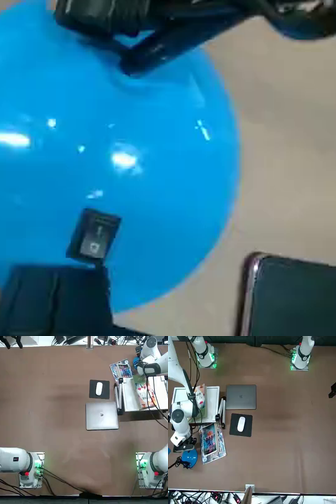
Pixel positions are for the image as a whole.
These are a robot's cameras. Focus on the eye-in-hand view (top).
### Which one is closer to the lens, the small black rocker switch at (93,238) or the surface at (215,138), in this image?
The nearer one is the small black rocker switch at (93,238).

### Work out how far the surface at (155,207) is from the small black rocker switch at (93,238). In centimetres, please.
approx 4.7 centimetres

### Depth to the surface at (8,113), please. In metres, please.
The depth is 0.186 metres.

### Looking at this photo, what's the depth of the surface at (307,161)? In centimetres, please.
Roughly 25.9 centimetres.

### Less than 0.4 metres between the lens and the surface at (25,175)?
yep

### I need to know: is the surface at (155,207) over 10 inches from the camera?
nope

